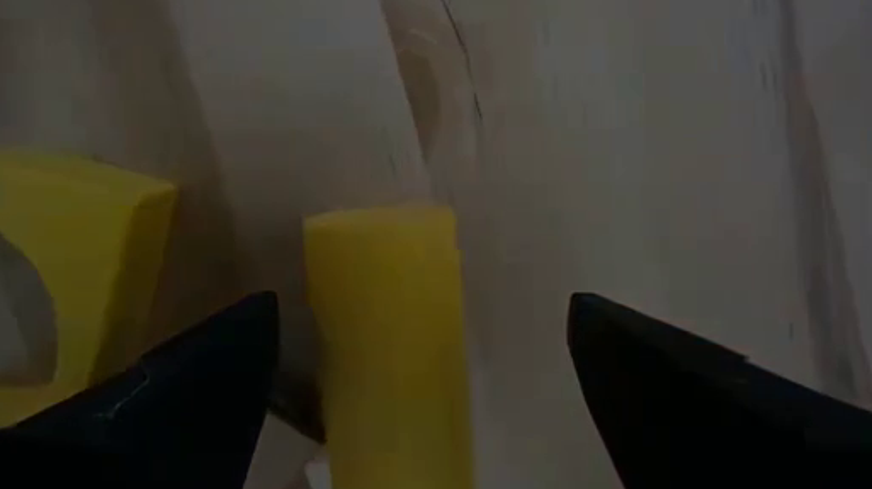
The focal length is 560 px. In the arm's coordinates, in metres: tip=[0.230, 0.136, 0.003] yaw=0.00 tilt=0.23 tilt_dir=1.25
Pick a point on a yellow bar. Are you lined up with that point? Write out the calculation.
Yellow bar: at (388, 362)
Where the gripper would land: (429, 312)
Offset right in the image ~ -0.009 m
Offset up in the image ~ -0.005 m
Image right, in the arm's axes = (cos(yaw), sin(yaw)) = (cos(0.00), sin(0.00)) = (1.000, 0.000)
Image up, in the arm's axes = (-sin(yaw), cos(yaw)) = (0.000, 1.000)
Move = offset right * image right + offset up * image up = -0.009 * (1.000, 0.000) + (-0.005) * (0.000, 1.000) = (-0.009, -0.005) m
Target = tip + move = (0.230, 0.136) + (-0.009, -0.005) = (0.221, 0.131) m
Length of the move = sqrt((-0.009)**2 + (-0.005)**2) = 0.010 m
Lined up (within 0.02 m)? 0.010 < 0.02, so yes
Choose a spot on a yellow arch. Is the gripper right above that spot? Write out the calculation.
Yellow arch: at (87, 270)
Where the gripper would land: (429, 312)
Offset right in the image ~ -0.057 m
Offset up in the image ~ 0.013 m
Image right, in the arm's axes = (cos(yaw), sin(yaw)) = (cos(0.00), sin(0.00)) = (1.000, 0.000)
Image up, in the arm's axes = (-sin(yaw), cos(yaw)) = (0.000, 1.000)
Move = offset right * image right + offset up * image up = -0.057 * (1.000, 0.000) + 0.013 * (0.000, 1.000) = (-0.057, 0.013) m
Target = tip + move = (0.230, 0.136) + (-0.057, 0.013) = (0.173, 0.149) m
Length of the move = sqrt((-0.057)**2 + 0.013**2) = 0.058 m
Lined up (within 0.02 m)? 0.058 >= 0.02, so no
